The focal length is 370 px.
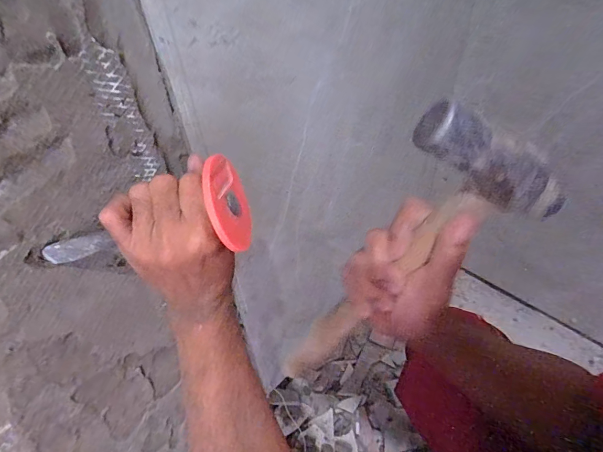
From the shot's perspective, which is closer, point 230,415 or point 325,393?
point 230,415

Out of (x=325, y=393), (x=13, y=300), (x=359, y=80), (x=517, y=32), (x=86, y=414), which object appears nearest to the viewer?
(x=13, y=300)

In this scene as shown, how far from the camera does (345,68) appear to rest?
49.1 centimetres

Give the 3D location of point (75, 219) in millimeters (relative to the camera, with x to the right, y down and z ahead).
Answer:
(-199, -6, 325)

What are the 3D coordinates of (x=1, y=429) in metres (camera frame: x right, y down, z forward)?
(-0.308, 0.209, 0.379)

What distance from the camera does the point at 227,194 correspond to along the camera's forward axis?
0.292 meters

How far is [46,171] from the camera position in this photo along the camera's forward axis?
297 mm

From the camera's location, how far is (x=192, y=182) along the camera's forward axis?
0.895 feet

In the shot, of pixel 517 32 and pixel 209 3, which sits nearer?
pixel 209 3

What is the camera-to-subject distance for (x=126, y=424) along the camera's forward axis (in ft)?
1.678

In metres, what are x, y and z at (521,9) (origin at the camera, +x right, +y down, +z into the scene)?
(0.395, -0.388, 0.661)

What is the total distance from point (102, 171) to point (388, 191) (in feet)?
1.692

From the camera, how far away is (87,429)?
46.5 cm

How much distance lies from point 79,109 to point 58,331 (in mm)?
220

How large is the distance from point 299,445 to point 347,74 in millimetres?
689

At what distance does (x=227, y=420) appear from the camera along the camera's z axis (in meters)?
0.288

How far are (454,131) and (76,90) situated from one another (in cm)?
27.5

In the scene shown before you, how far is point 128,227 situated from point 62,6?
0.517ft

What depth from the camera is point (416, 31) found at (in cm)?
65.4

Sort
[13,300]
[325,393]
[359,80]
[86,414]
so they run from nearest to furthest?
[13,300], [86,414], [359,80], [325,393]

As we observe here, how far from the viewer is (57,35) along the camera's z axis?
259mm

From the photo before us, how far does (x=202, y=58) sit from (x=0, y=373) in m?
0.348

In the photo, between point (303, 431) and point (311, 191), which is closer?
point (311, 191)
